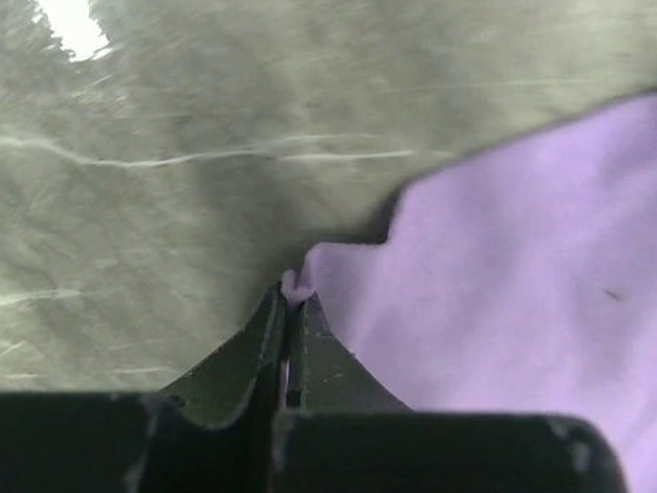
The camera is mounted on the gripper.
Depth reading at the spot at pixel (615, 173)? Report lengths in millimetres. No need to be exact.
161 millimetres
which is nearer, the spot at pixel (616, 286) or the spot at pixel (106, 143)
the spot at pixel (106, 143)
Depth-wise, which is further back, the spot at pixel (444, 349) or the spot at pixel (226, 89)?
the spot at pixel (444, 349)
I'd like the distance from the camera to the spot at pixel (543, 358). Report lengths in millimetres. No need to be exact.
189 millimetres
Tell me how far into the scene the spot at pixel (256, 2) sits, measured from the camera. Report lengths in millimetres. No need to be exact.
124 millimetres
